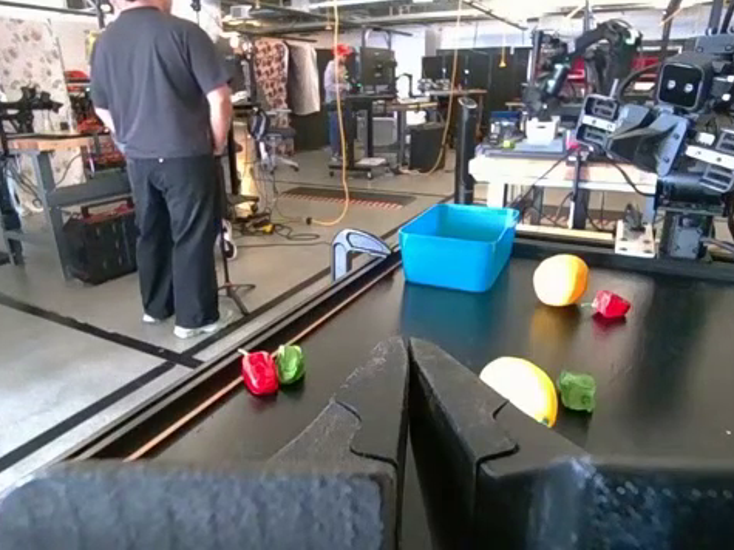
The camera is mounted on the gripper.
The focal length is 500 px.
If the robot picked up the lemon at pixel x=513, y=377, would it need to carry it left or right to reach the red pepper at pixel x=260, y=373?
left

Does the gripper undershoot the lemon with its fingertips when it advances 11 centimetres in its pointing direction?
yes

